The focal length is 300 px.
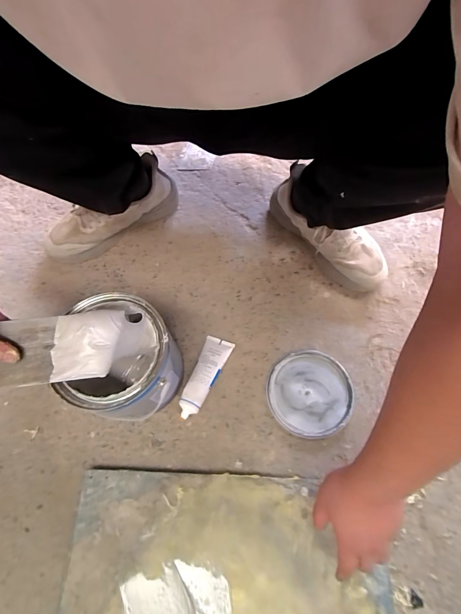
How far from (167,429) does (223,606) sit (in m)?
0.239

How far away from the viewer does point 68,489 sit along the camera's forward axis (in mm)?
466

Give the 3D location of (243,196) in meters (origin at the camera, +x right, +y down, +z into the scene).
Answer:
(0.029, -0.247, 0.680)

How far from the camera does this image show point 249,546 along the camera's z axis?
434 millimetres

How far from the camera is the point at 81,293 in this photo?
23.57 inches

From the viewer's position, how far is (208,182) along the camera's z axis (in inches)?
27.70

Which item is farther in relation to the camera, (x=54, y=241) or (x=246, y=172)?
(x=246, y=172)

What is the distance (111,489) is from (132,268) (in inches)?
15.35

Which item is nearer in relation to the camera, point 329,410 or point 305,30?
point 305,30

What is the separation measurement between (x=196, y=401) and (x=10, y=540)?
326mm

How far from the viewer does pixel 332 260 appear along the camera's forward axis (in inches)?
22.88

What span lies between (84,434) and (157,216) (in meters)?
0.446

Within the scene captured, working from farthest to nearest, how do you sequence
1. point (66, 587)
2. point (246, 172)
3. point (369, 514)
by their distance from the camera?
1. point (246, 172)
2. point (66, 587)
3. point (369, 514)

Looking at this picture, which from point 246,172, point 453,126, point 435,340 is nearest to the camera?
point 453,126

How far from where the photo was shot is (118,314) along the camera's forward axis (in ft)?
1.176

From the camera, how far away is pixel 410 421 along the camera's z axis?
256mm

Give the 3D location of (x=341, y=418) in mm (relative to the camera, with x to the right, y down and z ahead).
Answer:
(184, 185, 504)

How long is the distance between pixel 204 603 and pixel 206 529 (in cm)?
8.2

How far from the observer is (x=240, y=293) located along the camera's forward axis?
0.599 m

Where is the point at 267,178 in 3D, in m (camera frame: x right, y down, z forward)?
(0.087, -0.301, 0.711)

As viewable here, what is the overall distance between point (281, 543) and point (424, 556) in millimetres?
213

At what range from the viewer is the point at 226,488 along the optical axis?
18.12 inches
